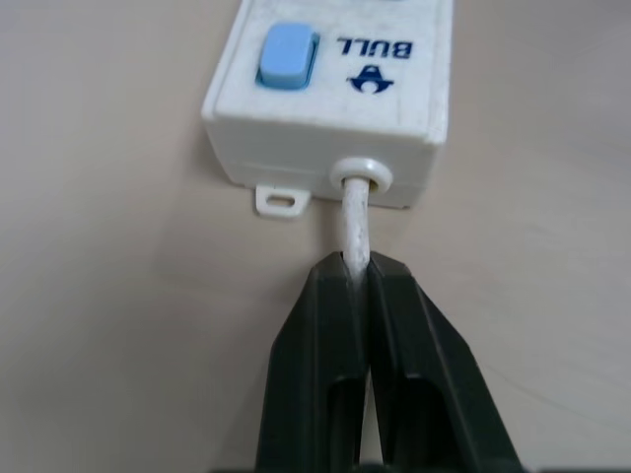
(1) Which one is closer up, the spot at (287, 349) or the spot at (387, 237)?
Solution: The nearer one is the spot at (287, 349).
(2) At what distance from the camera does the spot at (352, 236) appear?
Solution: 3.7 inches or so.
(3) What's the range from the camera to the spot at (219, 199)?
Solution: The camera is 5.0 inches from the spot at (219, 199).
